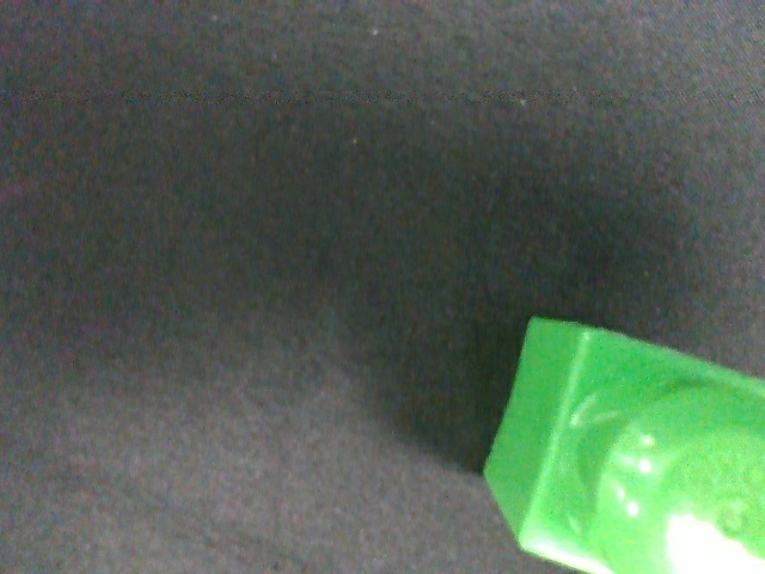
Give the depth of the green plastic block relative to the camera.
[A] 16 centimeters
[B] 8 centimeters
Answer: B
